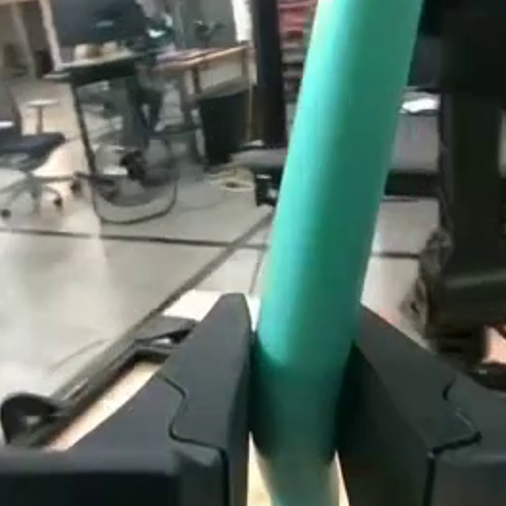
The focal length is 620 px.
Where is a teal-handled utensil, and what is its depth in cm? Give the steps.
Position in the image: (332, 173)
Edges: (281, 189), (377, 205)
Span in pixels = √((377 - 281)² + (205 - 189)²) = 97 px
Real span ≈ 1.2 cm
Depth = focal length · real span / span in pixels = 620 · 1.2 / 97 = 7.7 cm
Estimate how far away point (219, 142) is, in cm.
460.8
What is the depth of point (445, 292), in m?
0.52
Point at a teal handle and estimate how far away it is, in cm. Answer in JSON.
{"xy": [288, 441], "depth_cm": 8.4}
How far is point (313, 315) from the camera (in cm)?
8.0
